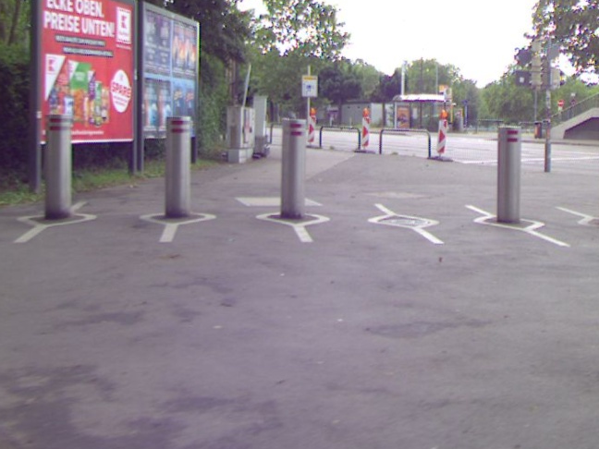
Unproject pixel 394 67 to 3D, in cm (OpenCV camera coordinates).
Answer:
(787, -1259, 7529)

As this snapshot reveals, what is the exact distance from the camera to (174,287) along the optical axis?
24.7 feet

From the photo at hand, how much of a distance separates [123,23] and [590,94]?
44.7 meters

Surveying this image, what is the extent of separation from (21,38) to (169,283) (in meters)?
10.5

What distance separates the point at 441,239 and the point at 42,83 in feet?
25.8

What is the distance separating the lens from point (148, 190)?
51.4 ft

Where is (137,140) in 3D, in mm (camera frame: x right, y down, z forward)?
(-3316, -1684, 19035)

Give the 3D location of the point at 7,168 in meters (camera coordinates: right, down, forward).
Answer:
(-5.13, -0.98, 16.64)

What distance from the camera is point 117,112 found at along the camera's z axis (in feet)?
58.1

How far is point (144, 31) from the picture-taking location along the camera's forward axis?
18874mm

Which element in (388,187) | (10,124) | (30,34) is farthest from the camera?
(388,187)

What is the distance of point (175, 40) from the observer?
20810 mm

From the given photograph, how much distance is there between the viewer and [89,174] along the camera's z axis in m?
16.9

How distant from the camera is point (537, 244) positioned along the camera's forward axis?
1004 centimetres

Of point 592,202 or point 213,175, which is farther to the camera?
point 213,175

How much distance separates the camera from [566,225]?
11.8m

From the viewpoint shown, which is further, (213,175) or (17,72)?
(213,175)

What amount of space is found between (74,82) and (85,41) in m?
0.85

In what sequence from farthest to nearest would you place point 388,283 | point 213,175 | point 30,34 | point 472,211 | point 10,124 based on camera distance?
point 213,175
point 10,124
point 30,34
point 472,211
point 388,283

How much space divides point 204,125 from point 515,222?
52.4 feet

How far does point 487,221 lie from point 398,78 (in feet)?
211

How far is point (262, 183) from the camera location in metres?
17.1
